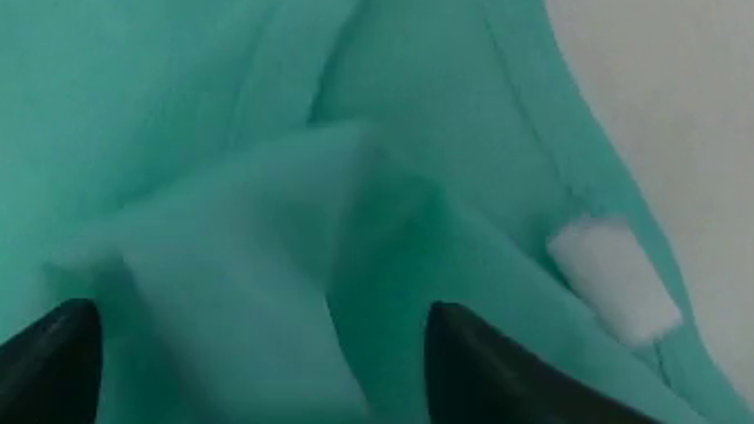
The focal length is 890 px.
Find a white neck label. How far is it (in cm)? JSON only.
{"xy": [611, 279], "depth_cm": 17.8}
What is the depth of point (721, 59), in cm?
19.3
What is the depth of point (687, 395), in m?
0.19
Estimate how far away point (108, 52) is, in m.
0.18
